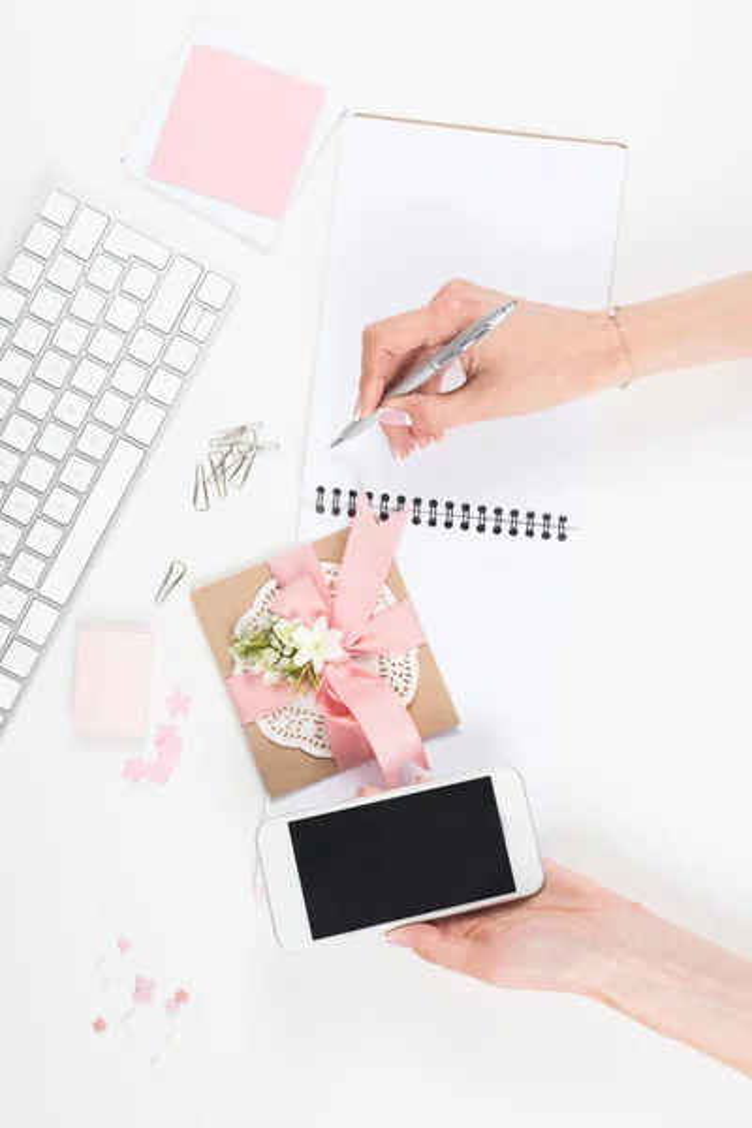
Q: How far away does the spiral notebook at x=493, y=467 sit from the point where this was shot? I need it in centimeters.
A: 90.8 cm
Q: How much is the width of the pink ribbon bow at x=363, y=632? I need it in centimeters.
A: 10.6 cm
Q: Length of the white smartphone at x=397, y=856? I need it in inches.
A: 5.3 in
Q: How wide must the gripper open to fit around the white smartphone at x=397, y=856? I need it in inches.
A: 2.6 in
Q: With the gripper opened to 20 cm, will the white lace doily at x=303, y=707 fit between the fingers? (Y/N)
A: Y
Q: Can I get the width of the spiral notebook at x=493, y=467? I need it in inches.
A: 6.0 in
